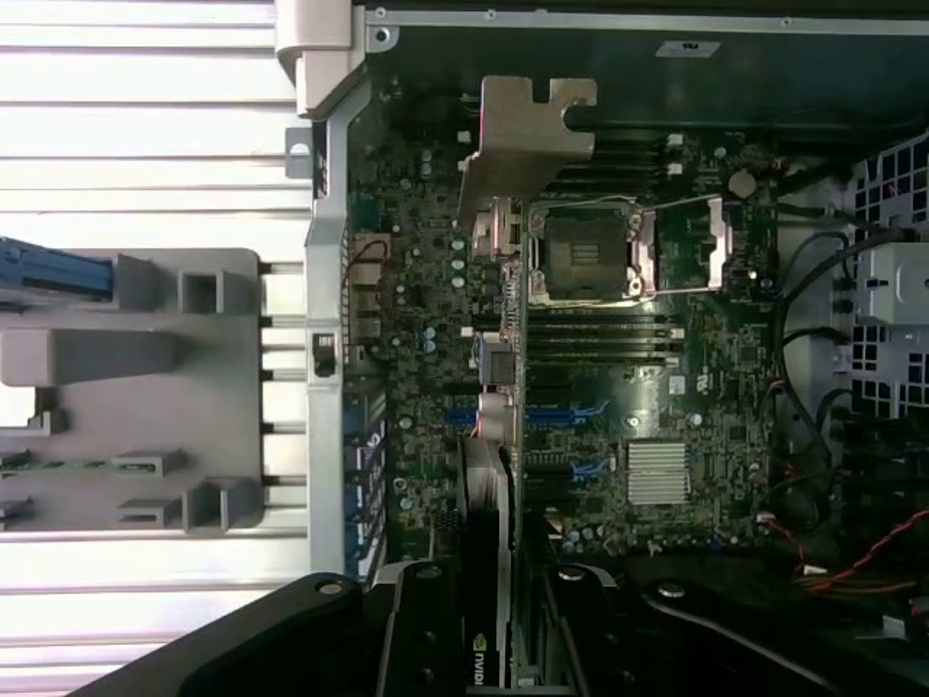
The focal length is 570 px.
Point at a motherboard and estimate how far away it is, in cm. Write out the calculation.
Location: (646, 376)
Edges: (366, 349), (769, 342)
Size in the image = √((769 - 366)² + (349 - 342)²) = 403 px
Physical size ≈ 29.4 cm
Distance = focal length × physical size / size in the image = 570 × 29.4 / 403 = 41.6 cm
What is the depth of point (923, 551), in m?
0.34
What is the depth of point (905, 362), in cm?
37.9
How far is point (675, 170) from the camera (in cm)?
39.4
